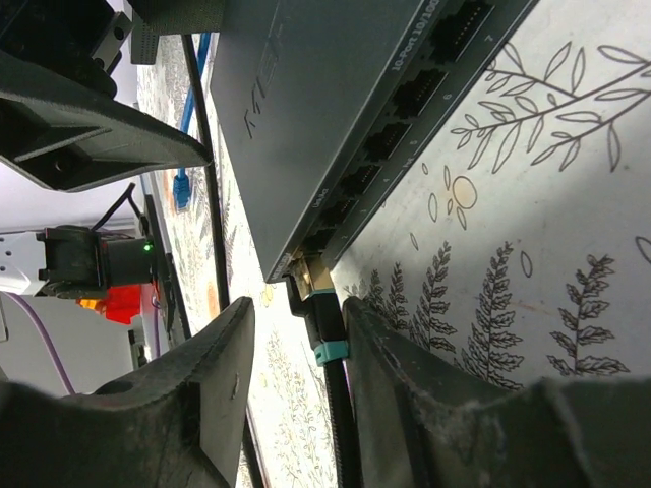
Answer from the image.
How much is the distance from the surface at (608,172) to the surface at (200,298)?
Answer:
About 35.3 cm
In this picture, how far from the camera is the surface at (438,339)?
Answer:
About 11.6 cm
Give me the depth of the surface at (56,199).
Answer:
About 81.9 cm
